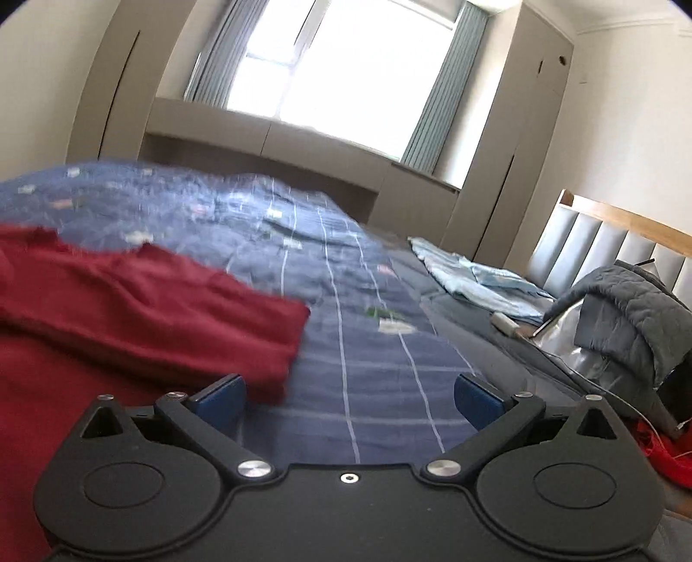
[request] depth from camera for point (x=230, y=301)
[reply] Point (x=230, y=301) sits about 0.26 m away.
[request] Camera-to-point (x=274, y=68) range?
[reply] Maybe 1.82 m.
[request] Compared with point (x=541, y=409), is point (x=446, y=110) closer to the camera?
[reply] No.
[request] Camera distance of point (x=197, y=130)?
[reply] 1.39 m, roughly.
